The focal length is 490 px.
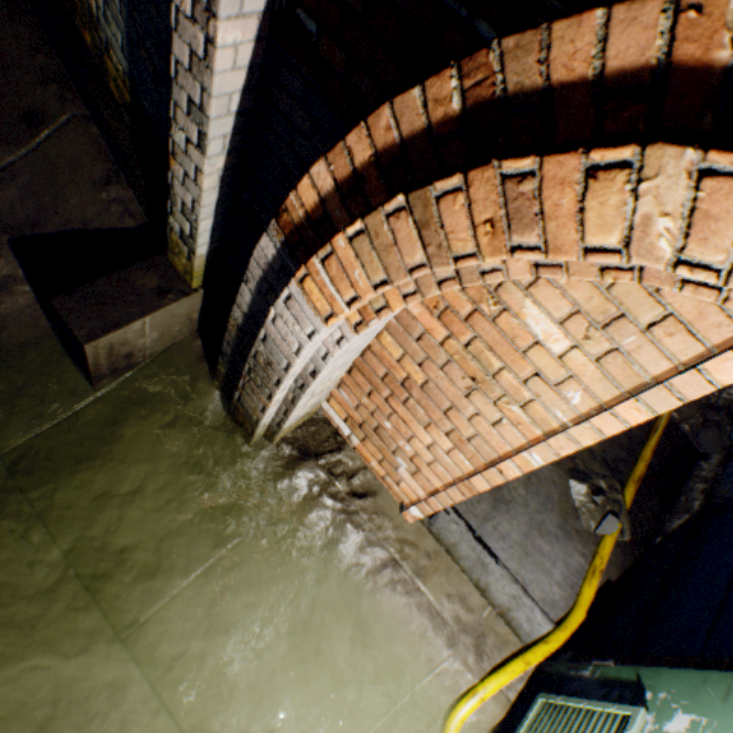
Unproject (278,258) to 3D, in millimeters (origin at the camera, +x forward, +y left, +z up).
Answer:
(1850, 345, 414)

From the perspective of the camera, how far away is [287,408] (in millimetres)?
2531

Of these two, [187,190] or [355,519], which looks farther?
[355,519]

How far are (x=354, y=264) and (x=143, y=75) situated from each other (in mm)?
1840

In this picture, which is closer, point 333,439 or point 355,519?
point 355,519

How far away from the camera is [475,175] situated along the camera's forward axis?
110cm

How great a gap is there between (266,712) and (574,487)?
2.50m

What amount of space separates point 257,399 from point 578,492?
8.12 ft

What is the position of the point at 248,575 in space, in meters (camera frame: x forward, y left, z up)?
(2.77, 0.70, -1.23)

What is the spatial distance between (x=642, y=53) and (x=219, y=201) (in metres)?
1.84

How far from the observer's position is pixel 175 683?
96.7 inches

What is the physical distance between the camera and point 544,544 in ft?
11.0

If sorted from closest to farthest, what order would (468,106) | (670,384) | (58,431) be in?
1. (468,106)
2. (670,384)
3. (58,431)

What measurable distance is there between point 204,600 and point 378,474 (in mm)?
1247

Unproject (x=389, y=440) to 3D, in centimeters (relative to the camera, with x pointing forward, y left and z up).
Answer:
(278, -12, -42)

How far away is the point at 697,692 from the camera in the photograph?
205cm

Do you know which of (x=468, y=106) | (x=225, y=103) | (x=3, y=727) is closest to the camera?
(x=468, y=106)

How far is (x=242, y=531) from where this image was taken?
9.30ft

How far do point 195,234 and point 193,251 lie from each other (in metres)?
0.13

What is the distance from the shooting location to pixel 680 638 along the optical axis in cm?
286

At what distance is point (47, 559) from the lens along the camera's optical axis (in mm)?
2580

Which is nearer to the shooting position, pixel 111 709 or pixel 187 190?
pixel 187 190

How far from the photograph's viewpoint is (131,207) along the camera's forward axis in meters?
2.89
